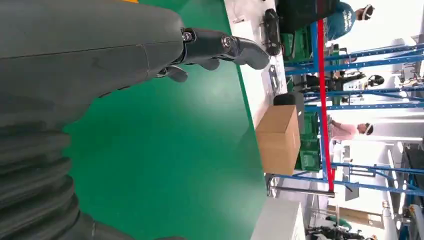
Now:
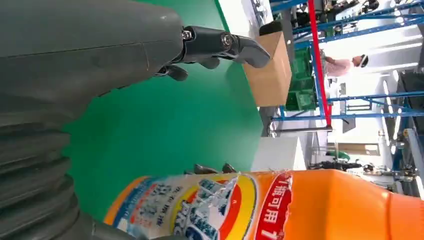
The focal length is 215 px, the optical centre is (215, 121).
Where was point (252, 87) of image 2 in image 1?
[262, 154]
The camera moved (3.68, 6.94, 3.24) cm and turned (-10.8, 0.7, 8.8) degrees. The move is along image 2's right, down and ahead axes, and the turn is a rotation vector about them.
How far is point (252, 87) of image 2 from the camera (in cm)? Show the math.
Match in image 1: (262, 154)
Lens distortion: small
Without the rotation = (262, 154) rotated by (10.8, -0.7, -8.8) degrees = (260, 106)
Parallax in y = 106 - 87 = 19 px
Pixels from centre = 106 - 121 = -15 px
Depth = (focal length * move down - pixels from centre * move ahead) / parallax = (215 * 6.94 - (-15) * 3.24) / 19 = (1492.1 - (-48.6)) / 19 = 1540.7 / 19 = 81.1 cm
